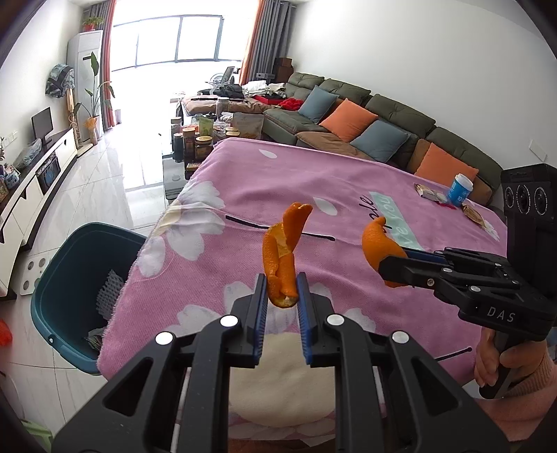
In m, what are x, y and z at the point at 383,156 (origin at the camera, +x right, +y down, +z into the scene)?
(0.764, -0.509, 1.418)

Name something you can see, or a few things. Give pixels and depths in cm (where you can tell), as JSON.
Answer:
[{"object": "teal bin", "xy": [59, 279]}, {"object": "pink flowered tablecloth", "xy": [313, 188], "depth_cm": 30.2}, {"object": "blue-and-white cup", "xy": [460, 190], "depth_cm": 38.9}]

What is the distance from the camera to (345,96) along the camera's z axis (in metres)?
1.846

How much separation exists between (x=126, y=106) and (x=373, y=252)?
188.24 inches

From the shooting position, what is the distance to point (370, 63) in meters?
1.673

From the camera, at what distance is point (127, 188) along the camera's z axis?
54.04 inches

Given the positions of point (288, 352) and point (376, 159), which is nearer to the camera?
point (288, 352)

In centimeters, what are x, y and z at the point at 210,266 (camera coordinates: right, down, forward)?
(-6.1, 3.6, 17.6)

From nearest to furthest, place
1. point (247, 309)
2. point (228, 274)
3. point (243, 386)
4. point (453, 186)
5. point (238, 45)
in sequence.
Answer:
point (247, 309) → point (243, 386) → point (228, 274) → point (453, 186) → point (238, 45)

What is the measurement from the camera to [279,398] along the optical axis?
0.351ft

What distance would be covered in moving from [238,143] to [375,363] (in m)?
0.399

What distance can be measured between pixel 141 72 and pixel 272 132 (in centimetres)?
357.8

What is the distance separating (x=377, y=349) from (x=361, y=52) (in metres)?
2.730

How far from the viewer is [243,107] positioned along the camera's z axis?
2029 millimetres

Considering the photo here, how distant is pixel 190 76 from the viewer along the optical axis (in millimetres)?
3426

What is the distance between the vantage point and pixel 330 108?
1910 millimetres

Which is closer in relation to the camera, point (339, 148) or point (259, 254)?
point (259, 254)

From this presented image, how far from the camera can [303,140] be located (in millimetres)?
1597
